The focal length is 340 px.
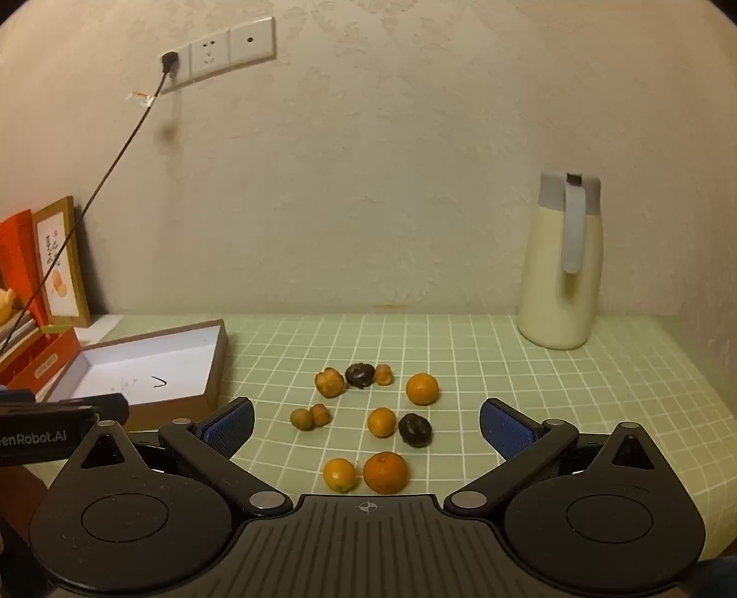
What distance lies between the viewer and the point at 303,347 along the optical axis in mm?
543

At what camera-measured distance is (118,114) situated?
1.621 feet

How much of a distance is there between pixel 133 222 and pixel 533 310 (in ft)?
2.668

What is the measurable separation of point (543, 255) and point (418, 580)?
0.489 m

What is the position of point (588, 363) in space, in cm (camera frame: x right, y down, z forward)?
(33.1, 7.1, 44.6)

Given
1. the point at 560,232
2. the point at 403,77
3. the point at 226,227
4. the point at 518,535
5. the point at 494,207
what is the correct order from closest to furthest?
the point at 518,535
the point at 560,232
the point at 403,77
the point at 494,207
the point at 226,227

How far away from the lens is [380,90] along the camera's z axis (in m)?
0.465

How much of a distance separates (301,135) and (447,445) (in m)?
0.514

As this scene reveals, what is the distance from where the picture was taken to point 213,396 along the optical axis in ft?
1.340

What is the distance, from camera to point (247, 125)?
50.9 centimetres

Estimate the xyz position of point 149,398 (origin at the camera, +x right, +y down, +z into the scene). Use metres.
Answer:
(-0.334, 0.124, 0.429)

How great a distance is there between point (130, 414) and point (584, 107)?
834mm

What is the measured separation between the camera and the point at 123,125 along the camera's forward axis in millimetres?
508

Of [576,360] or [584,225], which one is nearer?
[584,225]

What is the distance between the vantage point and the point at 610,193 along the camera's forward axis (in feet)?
1.576

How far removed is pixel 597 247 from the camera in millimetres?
407

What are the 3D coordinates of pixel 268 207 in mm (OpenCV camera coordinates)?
(-185, -195, 578)

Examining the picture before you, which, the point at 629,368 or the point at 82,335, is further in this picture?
the point at 82,335

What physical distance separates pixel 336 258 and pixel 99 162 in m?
0.621

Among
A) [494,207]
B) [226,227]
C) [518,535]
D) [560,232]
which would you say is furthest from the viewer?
[226,227]

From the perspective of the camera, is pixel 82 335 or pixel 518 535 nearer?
pixel 518 535

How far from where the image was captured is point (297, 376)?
476 millimetres

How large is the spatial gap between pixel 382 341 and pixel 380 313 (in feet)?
0.291
